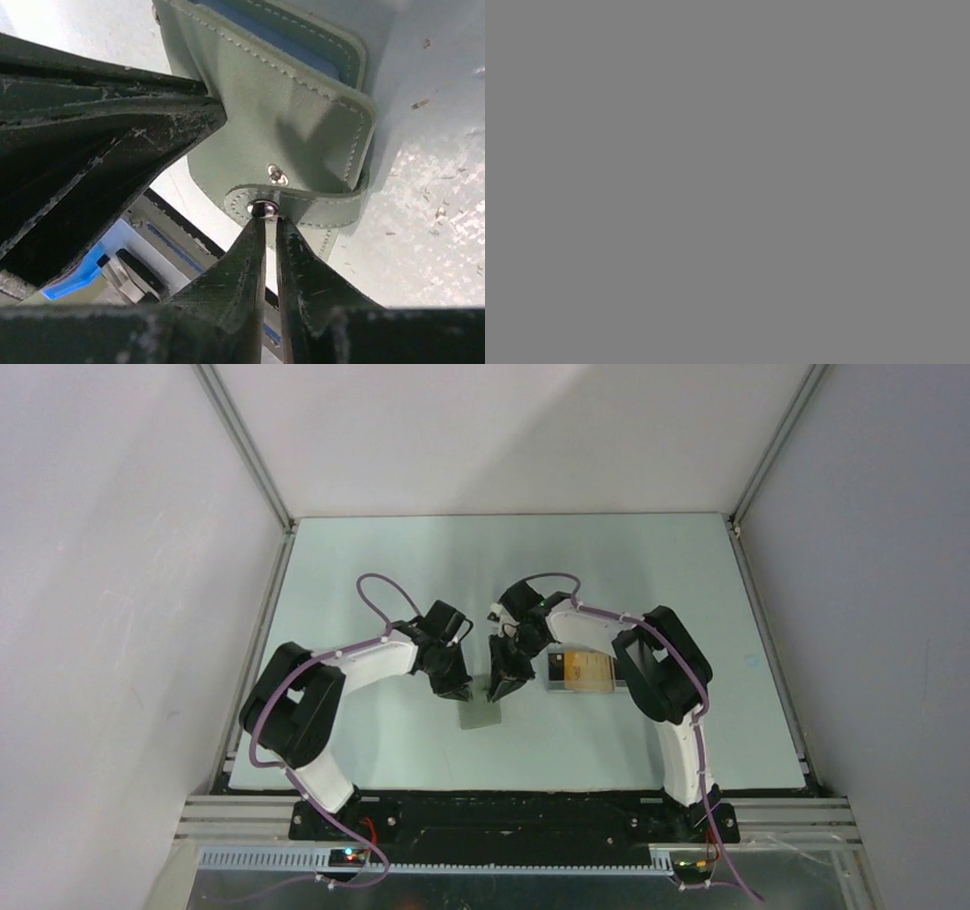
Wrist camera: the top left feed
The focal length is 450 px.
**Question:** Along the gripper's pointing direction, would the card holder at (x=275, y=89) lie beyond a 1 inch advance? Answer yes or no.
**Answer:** no

